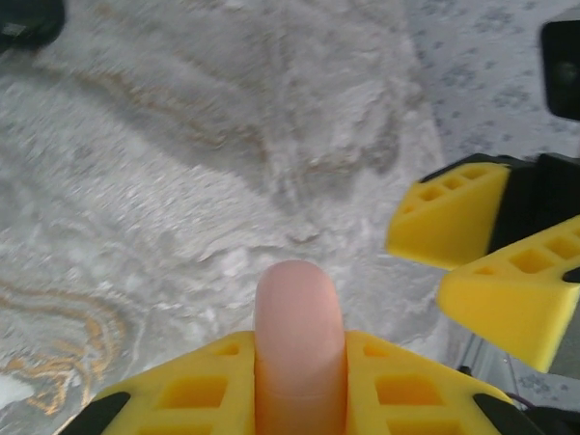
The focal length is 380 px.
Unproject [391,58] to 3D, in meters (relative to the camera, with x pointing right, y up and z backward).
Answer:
(0.131, 0.206, -0.483)

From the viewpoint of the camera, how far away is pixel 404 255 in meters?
0.17

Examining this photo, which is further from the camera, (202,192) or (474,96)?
(474,96)

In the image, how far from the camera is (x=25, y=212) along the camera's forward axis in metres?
0.16

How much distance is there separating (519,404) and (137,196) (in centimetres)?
79.5

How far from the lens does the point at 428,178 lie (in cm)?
18.3

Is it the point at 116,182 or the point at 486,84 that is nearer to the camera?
the point at 116,182

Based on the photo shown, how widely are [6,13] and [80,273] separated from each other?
113 mm

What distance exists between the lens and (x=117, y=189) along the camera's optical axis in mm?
195

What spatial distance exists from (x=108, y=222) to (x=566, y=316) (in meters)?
0.19

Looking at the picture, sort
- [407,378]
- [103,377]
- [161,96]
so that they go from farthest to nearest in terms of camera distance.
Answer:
[161,96] > [103,377] > [407,378]

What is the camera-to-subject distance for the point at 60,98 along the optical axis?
18.0 cm

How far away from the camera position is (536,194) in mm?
175

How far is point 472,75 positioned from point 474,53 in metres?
0.03

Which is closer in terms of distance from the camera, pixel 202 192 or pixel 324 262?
pixel 202 192

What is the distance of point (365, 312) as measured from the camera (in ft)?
1.17

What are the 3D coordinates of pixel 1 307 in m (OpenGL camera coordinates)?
(-0.117, -0.036, -0.154)

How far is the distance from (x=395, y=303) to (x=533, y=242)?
290 mm

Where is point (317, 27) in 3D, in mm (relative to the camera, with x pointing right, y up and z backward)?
(27, 183, -361)

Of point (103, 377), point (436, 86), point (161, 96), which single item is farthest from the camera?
point (436, 86)

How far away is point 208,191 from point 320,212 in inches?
4.57

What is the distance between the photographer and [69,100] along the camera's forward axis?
183 millimetres

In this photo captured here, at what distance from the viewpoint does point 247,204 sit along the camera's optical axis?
262mm
